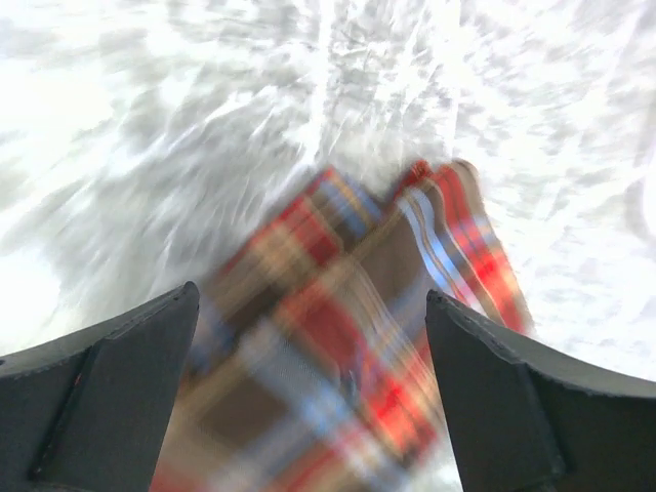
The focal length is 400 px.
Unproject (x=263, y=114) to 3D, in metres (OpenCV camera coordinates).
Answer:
(-0.036, -0.077, 0.229)

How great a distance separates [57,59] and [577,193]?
16.44 inches

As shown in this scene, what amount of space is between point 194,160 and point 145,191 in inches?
1.20

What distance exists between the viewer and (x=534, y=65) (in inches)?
12.46

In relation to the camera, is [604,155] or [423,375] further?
[604,155]

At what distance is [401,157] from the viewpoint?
279 mm

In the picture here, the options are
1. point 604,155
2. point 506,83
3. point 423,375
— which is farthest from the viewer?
point 604,155

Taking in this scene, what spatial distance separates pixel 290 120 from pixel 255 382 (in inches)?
5.90

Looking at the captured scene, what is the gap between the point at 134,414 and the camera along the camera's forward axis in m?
0.10

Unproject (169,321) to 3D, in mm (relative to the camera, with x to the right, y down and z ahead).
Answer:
(-49, 23, 124)

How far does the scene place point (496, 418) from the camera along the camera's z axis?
0.09m

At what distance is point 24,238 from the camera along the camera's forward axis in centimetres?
19.1

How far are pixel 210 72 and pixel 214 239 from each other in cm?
9.1

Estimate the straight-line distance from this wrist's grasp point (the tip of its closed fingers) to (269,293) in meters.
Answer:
0.09

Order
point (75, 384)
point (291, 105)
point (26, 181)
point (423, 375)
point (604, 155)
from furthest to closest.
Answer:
1. point (604, 155)
2. point (423, 375)
3. point (291, 105)
4. point (26, 181)
5. point (75, 384)

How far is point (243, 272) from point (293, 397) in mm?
76

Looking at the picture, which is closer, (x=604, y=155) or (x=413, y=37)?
(x=413, y=37)

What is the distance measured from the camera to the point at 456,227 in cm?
27.6

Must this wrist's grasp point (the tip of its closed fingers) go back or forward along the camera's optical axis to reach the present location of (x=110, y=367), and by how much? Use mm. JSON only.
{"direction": "back", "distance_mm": 59}

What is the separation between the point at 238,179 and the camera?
0.23 meters

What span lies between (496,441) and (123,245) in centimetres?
19.6

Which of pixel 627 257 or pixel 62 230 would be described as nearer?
pixel 62 230

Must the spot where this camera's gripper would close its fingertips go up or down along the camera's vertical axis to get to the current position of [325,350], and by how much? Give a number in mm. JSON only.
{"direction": "down", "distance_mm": 40}

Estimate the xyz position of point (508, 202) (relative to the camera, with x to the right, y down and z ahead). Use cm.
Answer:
(15.6, -3.9, 34.1)

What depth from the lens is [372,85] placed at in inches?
10.07

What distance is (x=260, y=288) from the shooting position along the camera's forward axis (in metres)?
0.23

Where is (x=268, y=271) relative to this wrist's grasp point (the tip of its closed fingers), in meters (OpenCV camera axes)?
(-0.028, -0.005, 0.084)
